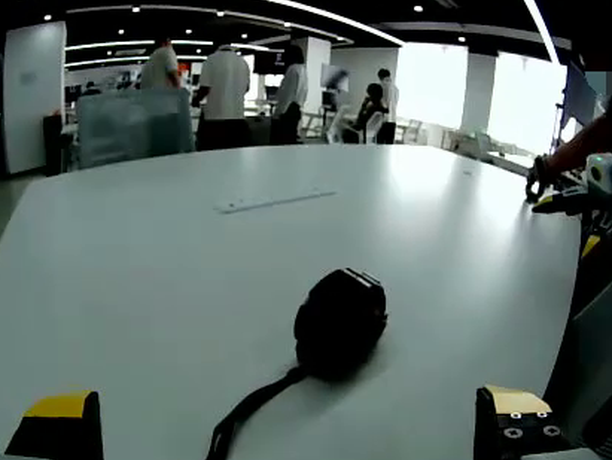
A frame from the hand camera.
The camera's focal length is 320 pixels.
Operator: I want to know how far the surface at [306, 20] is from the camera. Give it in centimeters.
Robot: about 551.7 cm
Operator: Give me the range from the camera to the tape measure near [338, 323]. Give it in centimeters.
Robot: about 24.3 cm
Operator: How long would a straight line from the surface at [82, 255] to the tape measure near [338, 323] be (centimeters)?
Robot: about 39.8 cm
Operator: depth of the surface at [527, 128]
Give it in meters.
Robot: about 4.479 m
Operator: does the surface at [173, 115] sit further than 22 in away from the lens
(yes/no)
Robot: yes
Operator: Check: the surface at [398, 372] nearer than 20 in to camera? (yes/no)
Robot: yes
